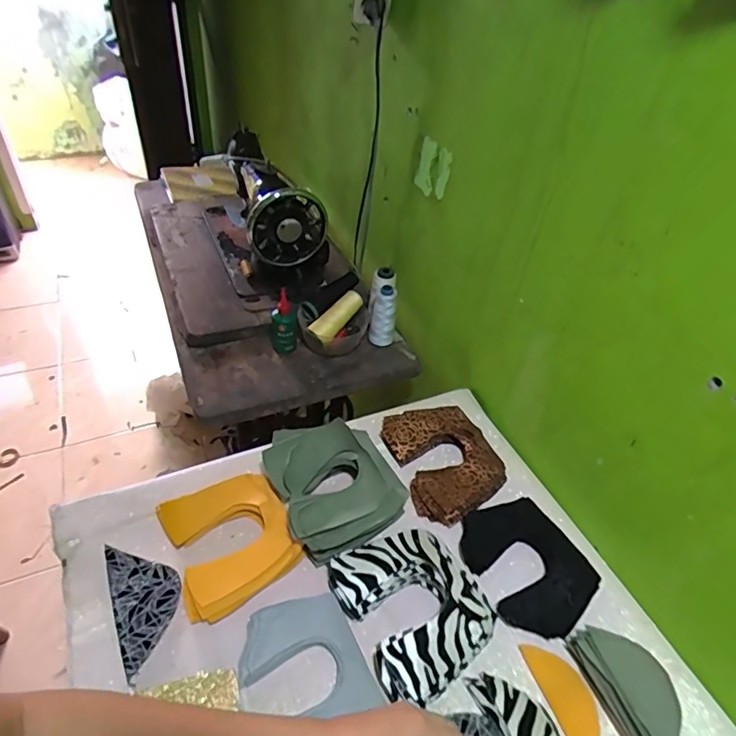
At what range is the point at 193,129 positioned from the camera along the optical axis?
217.6cm

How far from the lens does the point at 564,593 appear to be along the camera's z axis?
22.37 inches

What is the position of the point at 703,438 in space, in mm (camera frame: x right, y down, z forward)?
(320, 67, 485)

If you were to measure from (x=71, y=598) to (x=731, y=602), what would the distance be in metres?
0.681

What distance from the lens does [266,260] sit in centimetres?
86.9

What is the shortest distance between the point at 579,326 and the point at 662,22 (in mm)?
295

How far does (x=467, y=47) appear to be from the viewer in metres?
0.675

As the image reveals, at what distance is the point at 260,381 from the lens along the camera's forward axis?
0.825 meters

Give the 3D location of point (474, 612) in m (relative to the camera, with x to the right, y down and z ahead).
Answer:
(0.113, 0.258, 0.537)

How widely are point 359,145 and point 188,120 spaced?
1479 mm

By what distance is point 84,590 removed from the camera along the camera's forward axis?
1.860 feet

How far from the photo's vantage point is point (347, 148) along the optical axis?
102.1 centimetres

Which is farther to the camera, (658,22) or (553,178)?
(553,178)

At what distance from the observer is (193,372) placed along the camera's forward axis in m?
0.830

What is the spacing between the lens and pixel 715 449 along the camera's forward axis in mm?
475

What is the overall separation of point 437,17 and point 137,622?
842 millimetres

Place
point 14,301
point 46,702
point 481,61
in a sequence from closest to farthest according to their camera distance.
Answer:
point 46,702
point 481,61
point 14,301

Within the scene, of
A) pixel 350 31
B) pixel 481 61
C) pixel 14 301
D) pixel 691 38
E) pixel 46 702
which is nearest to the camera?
pixel 46 702

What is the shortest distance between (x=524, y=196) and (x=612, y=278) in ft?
0.550

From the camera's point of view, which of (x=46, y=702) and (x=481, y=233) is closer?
(x=46, y=702)

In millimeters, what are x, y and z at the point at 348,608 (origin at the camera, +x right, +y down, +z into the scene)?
(-21, 262, 552)

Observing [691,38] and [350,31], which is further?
[350,31]

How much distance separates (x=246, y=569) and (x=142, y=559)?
12.4cm
